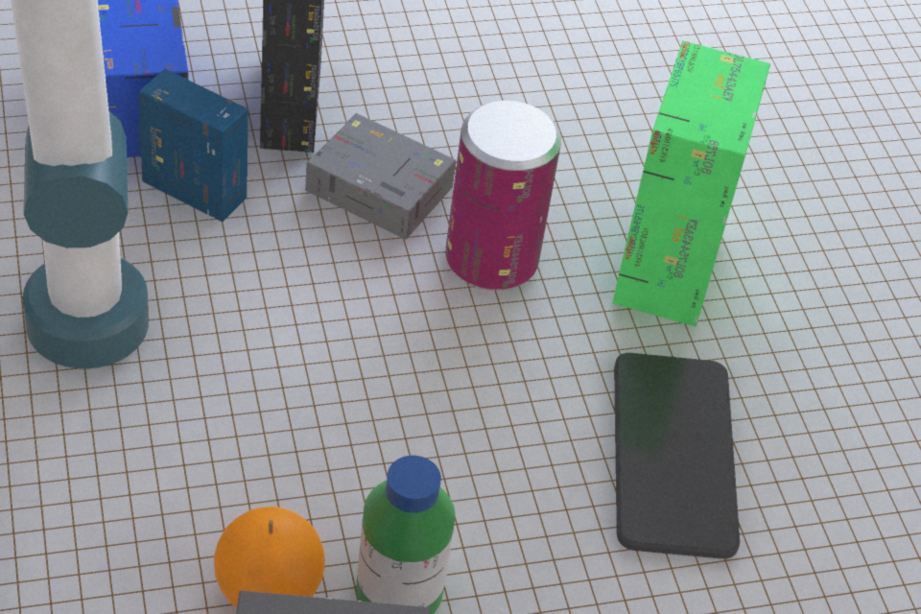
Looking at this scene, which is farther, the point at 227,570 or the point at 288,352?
the point at 288,352

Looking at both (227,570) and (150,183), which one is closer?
(227,570)

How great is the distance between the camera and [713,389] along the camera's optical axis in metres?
1.212

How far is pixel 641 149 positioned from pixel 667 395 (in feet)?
0.812

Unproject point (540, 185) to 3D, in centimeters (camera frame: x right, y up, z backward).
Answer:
(5.2, 7.9, -119.6)

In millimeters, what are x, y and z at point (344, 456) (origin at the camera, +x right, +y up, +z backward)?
(-73, -94, -1156)

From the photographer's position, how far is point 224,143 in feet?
4.033

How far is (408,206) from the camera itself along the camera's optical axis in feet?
4.170

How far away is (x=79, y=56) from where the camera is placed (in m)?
1.013

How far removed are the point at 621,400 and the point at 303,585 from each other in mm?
268

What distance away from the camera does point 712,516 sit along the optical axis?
1.141 metres

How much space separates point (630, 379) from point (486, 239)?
0.134 meters

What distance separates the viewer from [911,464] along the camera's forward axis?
47.08 inches

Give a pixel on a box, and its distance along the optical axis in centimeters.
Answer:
[194, 144], 124.4 centimeters

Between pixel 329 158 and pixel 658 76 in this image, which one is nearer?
pixel 329 158

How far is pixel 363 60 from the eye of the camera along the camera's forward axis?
1415 mm

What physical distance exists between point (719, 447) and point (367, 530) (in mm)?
268

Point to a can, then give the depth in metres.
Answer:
(502, 194), 1.192 metres

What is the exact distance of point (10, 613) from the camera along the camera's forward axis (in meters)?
1.056
